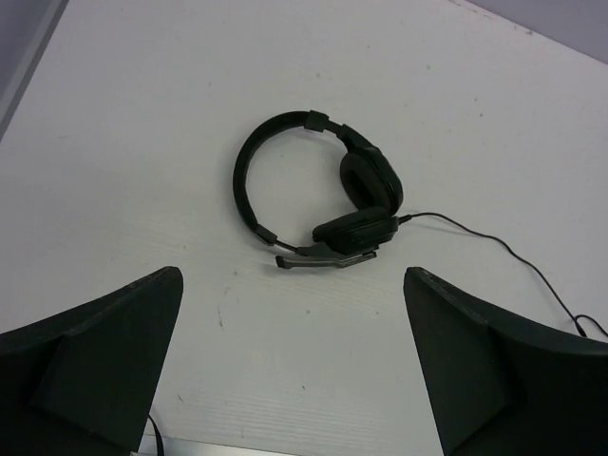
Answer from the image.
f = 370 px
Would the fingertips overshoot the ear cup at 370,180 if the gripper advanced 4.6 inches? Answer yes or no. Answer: no
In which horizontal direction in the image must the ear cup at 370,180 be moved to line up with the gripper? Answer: left
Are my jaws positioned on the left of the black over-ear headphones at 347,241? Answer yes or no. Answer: yes
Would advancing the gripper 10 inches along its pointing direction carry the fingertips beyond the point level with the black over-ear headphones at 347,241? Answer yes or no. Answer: yes
